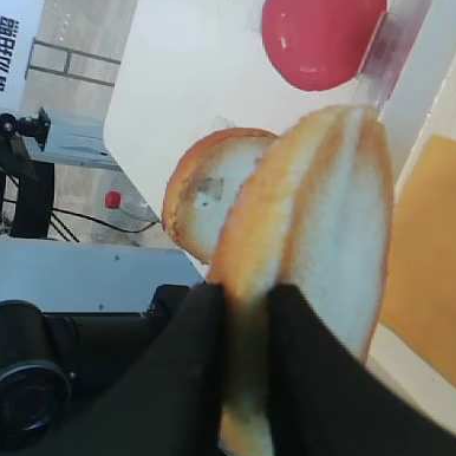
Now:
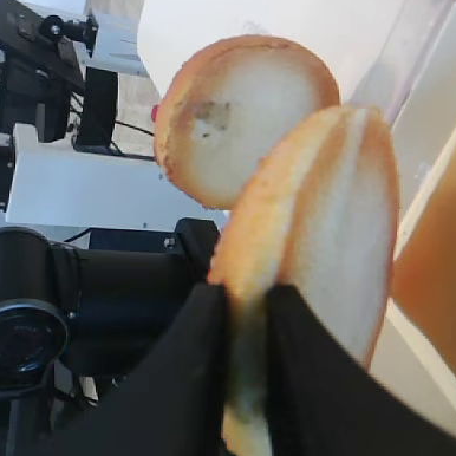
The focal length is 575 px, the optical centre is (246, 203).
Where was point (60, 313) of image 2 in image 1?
[64, 372]
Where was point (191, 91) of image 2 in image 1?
[196, 170]
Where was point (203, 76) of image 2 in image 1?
[204, 158]
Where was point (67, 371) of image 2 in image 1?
hidden
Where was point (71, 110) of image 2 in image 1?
[5, 203]
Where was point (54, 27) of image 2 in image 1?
[7, 125]
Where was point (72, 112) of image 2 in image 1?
[6, 205]
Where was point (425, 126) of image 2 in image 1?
hidden
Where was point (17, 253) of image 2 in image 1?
[18, 323]
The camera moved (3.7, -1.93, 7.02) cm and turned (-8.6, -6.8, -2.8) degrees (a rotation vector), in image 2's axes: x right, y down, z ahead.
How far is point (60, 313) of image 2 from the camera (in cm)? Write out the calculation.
Same point in image 1: (64, 372)
Lens distortion: small
With the camera's turn undone = (64, 372) rotated by (8.6, 6.8, 2.8) degrees = (136, 271)
Disparity in x = 136 - 60 = 76 px
Pixels from centre = 136 - 246 = -110 px
Depth = (focal length × move right - pixels from centre × move ahead) / disparity = (575 × 3.7 - (-110) × 7.02) / 76 = (2127.5 - (-772.2)) / 76 = 2899.7 / 76 = 38.2 cm
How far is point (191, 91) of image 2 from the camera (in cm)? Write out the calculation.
Same point in image 1: (196, 170)
Lens distortion: small
With the camera's turn undone = (196, 170) rotated by (8.6, 6.8, 2.8) degrees = (268, 81)
Disparity in x = 268 - 191 = 77 px
Pixels from centre = 268 - 246 = 22 px
Depth = (focal length × move right - pixels from centre × move ahead) / disparity = (575 × 3.7 - 22 × 7.02) / 77 = (2127.5 - 154.44) / 77 = 1973.06 / 77 = 25.6 cm
